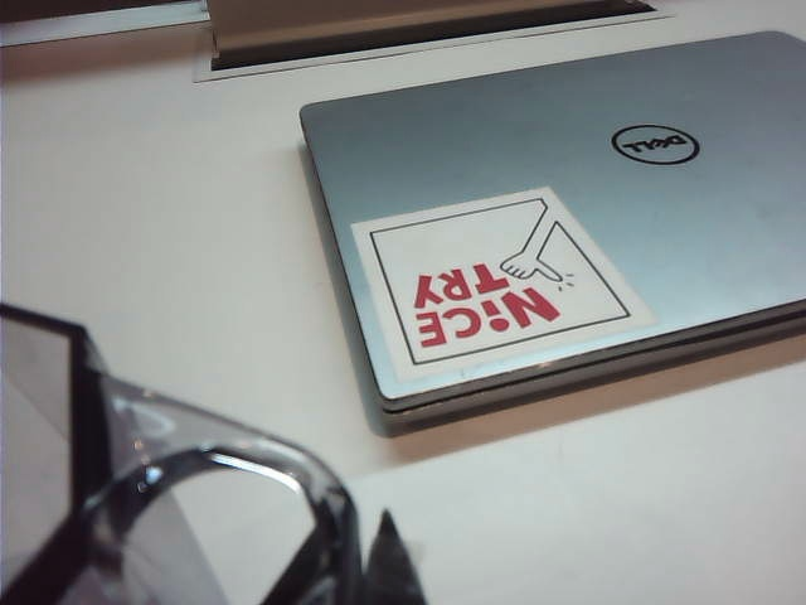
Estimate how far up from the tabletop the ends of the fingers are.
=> 6.6 cm.
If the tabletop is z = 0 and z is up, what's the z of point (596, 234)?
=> 2.1 cm.
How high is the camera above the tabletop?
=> 15.8 cm.
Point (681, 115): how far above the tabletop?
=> 2.2 cm.
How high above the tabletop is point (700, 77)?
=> 2.2 cm.
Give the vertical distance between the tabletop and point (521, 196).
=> 2.1 cm.
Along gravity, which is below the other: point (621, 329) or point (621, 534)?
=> Point (621, 534).
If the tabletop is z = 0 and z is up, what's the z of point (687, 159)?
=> 2.1 cm.
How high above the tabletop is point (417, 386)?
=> 1.9 cm.
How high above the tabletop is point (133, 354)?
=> 0.0 cm.
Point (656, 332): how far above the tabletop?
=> 2.0 cm.
